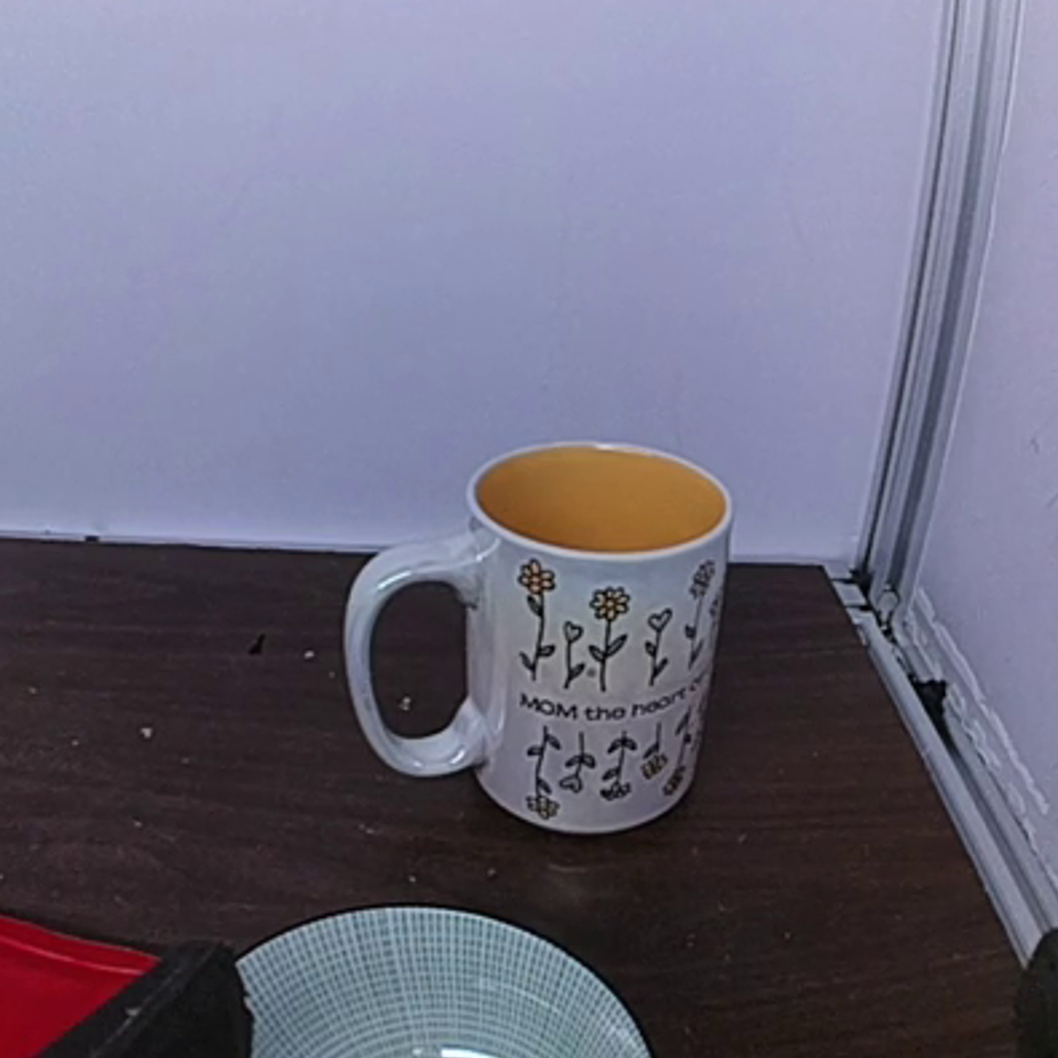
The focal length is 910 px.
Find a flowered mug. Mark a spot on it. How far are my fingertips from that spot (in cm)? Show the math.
Where the fingertips would meet: at (628, 1004), depth ≈ 9.2 cm
Flowered mug: at (587, 644), depth ≈ 27.9 cm
Forward = object depth − fingertip depth = 27.9 − 9.2 = 18.7 cm
Right of the fingertips ≈ -1.0 cm
Down from the fingertips ≈ -1.5 cm
Distance = √(forward² + right² + down²) = √(18.7² + (-1.0)² + (-1.5)²) = 18.8 cm
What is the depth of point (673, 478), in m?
0.329
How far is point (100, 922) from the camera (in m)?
0.251
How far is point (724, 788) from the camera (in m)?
0.349
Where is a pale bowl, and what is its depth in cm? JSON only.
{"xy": [445, 1045], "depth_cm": 20.4}
